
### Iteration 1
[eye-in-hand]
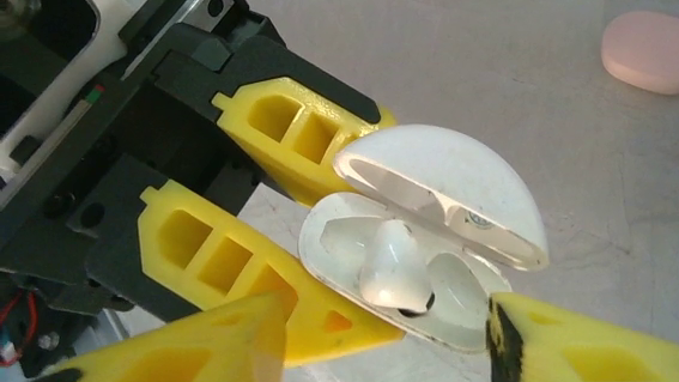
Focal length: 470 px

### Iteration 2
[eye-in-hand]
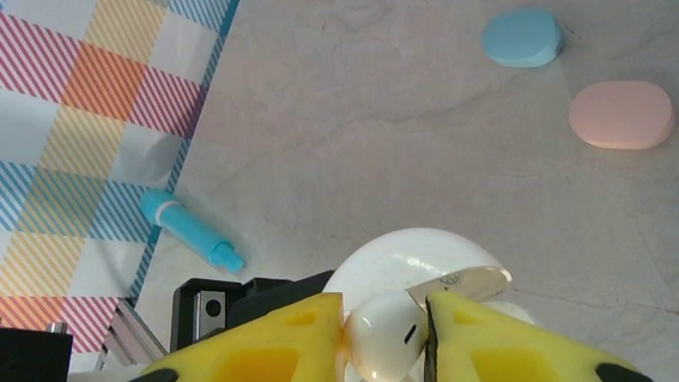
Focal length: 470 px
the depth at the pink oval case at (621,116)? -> 28.7 centimeters.
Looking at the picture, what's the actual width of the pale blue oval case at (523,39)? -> 6.0 centimeters.
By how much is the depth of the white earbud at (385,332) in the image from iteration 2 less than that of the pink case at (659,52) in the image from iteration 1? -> 18.5 centimeters.
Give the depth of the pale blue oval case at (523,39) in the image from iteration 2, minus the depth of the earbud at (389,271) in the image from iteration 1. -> 25.4 centimeters.
